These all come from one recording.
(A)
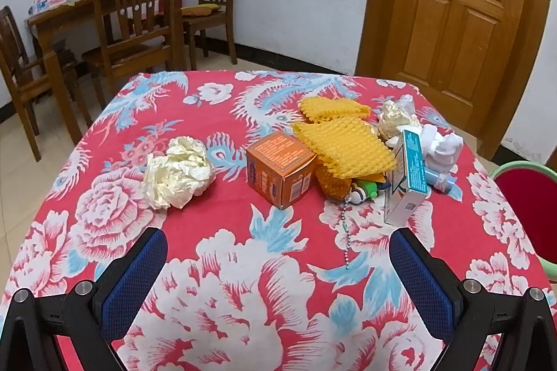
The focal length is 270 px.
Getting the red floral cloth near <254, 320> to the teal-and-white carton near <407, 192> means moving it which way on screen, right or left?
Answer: right
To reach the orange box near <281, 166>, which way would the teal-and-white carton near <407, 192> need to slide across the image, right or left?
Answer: left
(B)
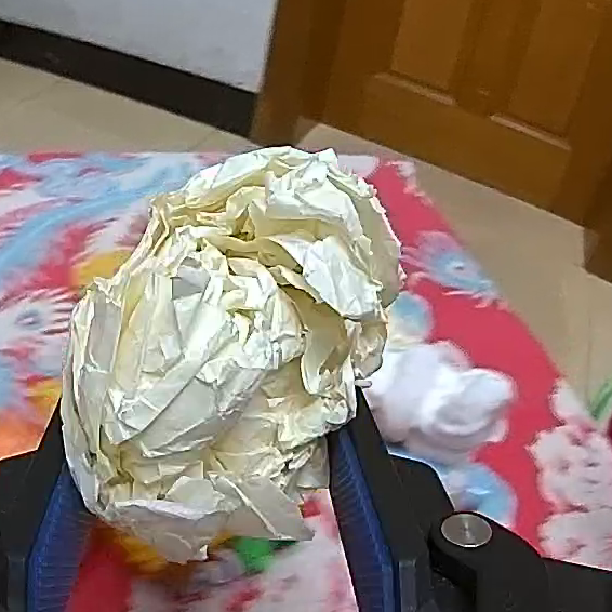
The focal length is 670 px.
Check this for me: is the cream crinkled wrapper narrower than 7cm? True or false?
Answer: true
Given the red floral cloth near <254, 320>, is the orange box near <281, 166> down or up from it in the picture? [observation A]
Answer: up
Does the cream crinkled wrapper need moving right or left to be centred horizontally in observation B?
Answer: right
